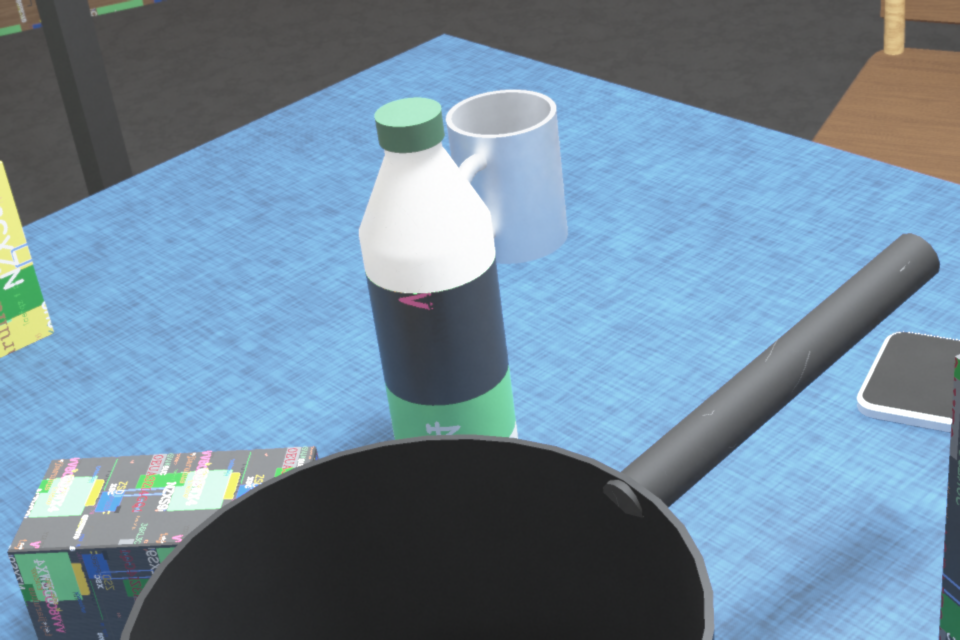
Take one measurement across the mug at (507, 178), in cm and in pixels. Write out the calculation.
Physical size ≈ 10.7 cm
Edges: (498, 91), (517, 262)
Apparent size = √((517 − 498)² + (262 − 91)²) = 172 px
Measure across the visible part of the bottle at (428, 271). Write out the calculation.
Physical size ≈ 6.1 cm
Edges: (367, 280), (496, 263)
Apparent size = √((496 − 367)² + (280 − 263)²) = 130 px
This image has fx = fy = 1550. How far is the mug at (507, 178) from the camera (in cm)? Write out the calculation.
Depth = focal length × physical size ÷ apparent size = 1550 × 10.7 ÷ 172 = 96.4 cm
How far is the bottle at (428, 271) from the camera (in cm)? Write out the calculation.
Depth = focal length × physical size ÷ apparent size = 1550 × 6.1 ÷ 130 = 72.7 cm
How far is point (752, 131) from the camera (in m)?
1.056
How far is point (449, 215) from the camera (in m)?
0.694
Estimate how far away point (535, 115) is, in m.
0.949
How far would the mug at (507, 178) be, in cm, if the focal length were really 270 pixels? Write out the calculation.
Depth = focal length × physical size ÷ apparent size = 270 × 10.7 ÷ 172 = 16.8 cm
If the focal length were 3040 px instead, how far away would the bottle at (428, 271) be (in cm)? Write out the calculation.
Depth = focal length × physical size ÷ apparent size = 3040 × 6.1 ÷ 130 = 142.6 cm
